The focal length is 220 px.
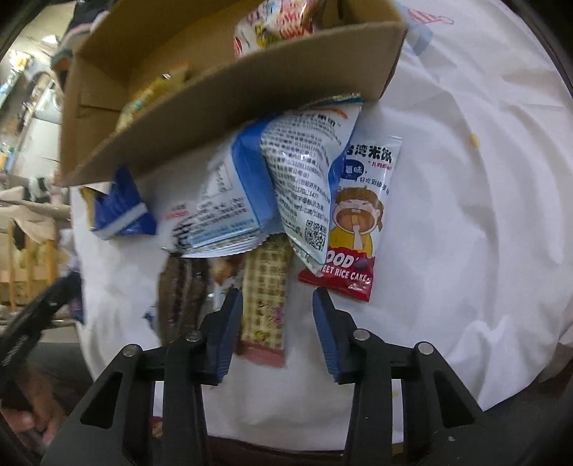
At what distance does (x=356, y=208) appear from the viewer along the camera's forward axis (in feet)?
0.361

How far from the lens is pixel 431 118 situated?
0.099 metres

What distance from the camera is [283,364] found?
0.126 meters

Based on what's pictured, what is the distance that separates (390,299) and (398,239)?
33 millimetres

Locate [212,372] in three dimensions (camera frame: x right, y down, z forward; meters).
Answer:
(-0.022, 0.045, 0.062)

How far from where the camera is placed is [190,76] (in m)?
0.156

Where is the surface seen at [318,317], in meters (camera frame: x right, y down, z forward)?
(0.020, 0.038, 0.101)

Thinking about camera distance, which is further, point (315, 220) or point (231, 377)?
point (231, 377)

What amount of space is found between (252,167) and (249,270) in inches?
2.38

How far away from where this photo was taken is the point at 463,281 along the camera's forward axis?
0.292ft

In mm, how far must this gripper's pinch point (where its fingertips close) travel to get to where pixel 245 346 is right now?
40

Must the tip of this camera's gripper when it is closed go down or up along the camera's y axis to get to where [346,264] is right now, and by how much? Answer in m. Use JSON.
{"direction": "up", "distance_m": 0.023}

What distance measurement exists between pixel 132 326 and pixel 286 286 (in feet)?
0.604

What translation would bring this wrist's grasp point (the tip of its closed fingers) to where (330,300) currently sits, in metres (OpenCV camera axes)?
(0.023, -0.007, -0.031)

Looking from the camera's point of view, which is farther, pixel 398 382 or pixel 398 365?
pixel 398 382

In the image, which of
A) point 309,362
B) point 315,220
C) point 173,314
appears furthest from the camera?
point 173,314

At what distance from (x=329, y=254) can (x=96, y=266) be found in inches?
11.64

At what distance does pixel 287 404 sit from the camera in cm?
12.1

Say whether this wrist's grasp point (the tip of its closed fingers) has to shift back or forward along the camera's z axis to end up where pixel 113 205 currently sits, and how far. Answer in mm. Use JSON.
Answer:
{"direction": "forward", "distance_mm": 23}

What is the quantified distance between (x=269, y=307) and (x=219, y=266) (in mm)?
41

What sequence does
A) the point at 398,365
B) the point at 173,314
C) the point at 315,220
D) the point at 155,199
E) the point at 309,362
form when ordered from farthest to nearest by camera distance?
the point at 155,199 → the point at 173,314 → the point at 309,362 → the point at 315,220 → the point at 398,365

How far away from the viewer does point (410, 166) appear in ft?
0.346

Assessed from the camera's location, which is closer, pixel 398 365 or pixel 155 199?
pixel 398 365

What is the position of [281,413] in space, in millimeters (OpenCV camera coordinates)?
(3, 125, 122)

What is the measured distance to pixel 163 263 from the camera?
0.549 feet

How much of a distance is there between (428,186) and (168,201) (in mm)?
190

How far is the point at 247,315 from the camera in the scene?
12.8cm
